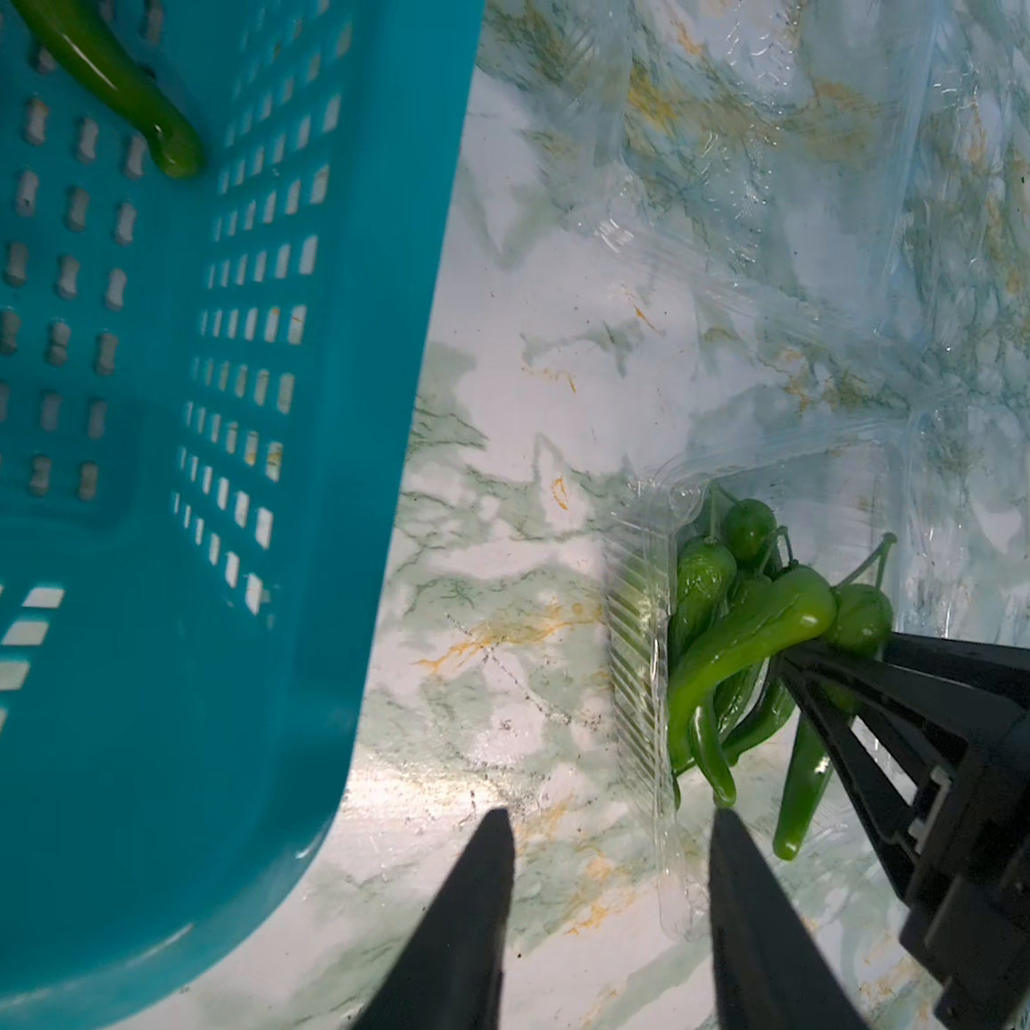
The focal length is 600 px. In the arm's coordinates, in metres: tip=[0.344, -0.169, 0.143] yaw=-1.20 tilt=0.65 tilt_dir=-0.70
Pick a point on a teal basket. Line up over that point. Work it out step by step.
Teal basket: at (269, 556)
Where the gripper would land: (380, 608)
Offset right in the image ~ -0.038 m
Offset up in the image ~ 0.042 m
Image right, in the arm's axes = (cos(yaw), sin(yaw)) = (cos(-1.20), sin(-1.20)) = (0.362, -0.932)
Image up, in the arm's axes = (-sin(yaw), cos(yaw)) = (0.932, 0.362)
Move = offset right * image right + offset up * image up = -0.038 * (0.362, -0.932) + 0.042 * (0.932, 0.362) = (0.025, 0.051) m
New position = tip + move = (0.344, -0.169) + (0.025, 0.051) = (0.369, -0.118) m
Length of the move = sqrt(0.025**2 + 0.051**2) = 0.057 m
Lined up to begin with (within 0.02 m)? 0.057 >= 0.02, so no
